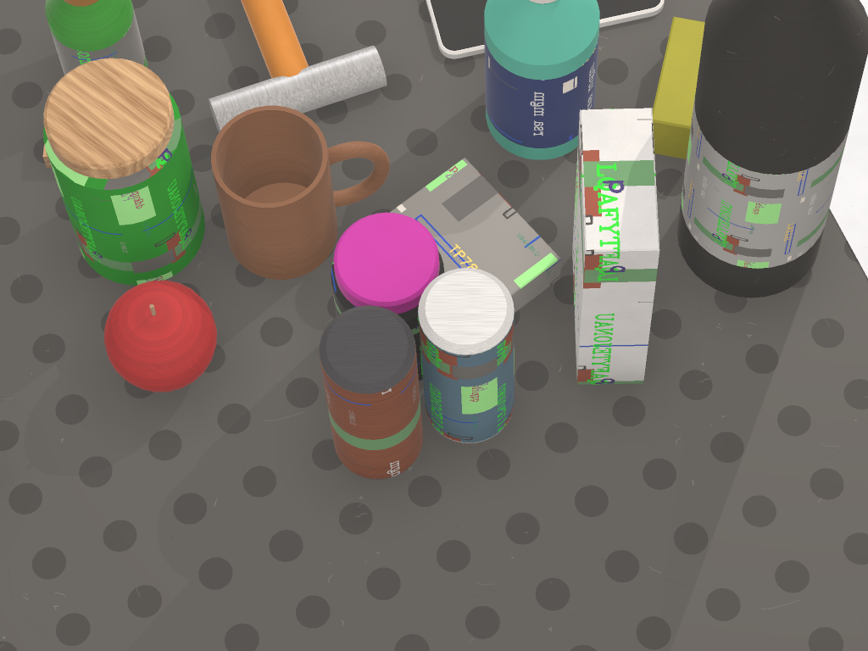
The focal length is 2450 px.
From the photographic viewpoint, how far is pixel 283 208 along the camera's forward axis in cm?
142.7

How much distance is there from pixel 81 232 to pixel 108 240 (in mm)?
22

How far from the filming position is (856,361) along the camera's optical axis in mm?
1474

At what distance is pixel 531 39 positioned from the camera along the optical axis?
1.429 meters

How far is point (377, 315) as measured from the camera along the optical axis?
1347mm

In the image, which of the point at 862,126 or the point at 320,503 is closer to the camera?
the point at 320,503

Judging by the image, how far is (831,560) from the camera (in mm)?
1420

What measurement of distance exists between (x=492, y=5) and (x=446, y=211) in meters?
0.131

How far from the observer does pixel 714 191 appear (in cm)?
139.8

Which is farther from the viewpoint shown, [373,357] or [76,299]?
[76,299]

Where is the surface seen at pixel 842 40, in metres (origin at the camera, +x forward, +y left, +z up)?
(1.273, -0.212, 0.148)

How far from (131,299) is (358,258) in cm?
14.7

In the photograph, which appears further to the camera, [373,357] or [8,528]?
[8,528]

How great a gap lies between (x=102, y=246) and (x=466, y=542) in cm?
28.0

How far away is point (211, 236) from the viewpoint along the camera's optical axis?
152.2 cm

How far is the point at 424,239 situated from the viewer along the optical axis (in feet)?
4.559

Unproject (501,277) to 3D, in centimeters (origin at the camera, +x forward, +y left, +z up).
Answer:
(147.3, -4.0, 2.9)

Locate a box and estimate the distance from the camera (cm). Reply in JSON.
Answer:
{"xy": [614, 244], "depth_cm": 131.4}

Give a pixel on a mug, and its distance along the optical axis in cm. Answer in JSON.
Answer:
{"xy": [277, 172], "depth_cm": 152.1}
